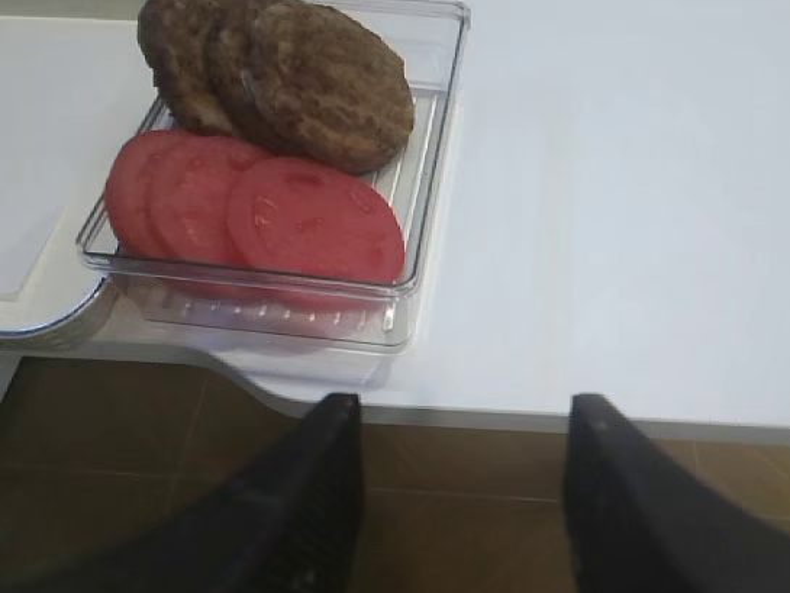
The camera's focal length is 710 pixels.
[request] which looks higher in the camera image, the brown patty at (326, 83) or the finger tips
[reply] The brown patty at (326, 83) is higher in the camera image.
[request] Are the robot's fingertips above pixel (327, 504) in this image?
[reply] Yes.
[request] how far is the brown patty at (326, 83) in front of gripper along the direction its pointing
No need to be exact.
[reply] That'd be 26 centimeters.
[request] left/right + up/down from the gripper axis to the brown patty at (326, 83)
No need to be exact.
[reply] It's 7 centimeters left and 4 centimeters up.
